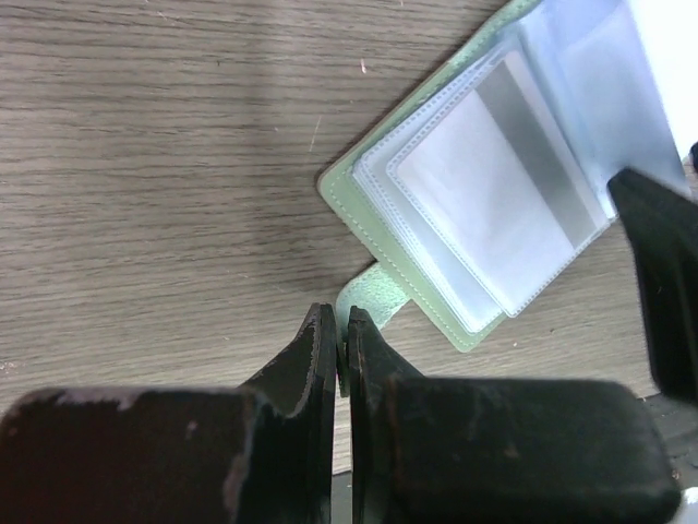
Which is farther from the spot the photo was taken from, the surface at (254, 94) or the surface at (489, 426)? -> The surface at (254, 94)
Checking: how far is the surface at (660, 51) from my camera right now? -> 0.160 meters
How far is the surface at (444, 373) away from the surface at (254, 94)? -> 0.142 meters
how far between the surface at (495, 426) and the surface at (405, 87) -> 0.126 meters
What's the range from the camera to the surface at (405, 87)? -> 0.138 meters
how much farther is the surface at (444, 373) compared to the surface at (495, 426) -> 0.164 meters
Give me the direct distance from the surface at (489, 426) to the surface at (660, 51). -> 0.190 meters
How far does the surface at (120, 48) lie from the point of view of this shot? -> 0.110 meters
